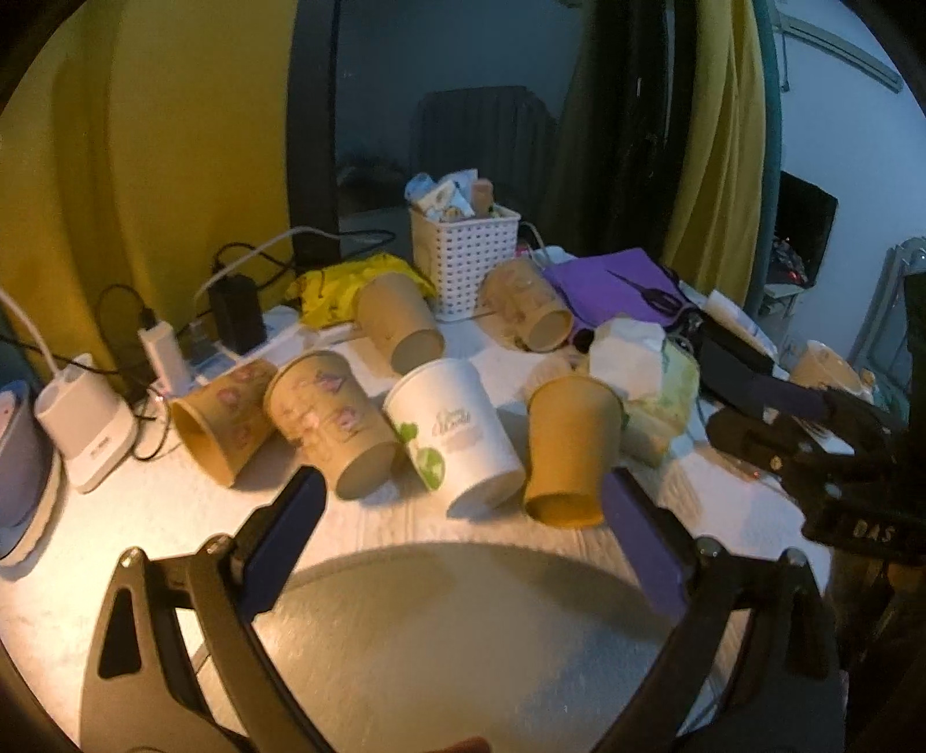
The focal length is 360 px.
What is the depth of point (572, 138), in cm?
80.7
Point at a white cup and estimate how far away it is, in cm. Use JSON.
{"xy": [458, 432], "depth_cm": 19.7}
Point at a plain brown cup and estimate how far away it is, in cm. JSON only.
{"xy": [570, 446], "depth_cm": 19.0}
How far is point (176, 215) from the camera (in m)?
0.214
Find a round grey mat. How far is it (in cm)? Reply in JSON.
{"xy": [463, 649], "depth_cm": 14.4}
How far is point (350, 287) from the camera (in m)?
0.330
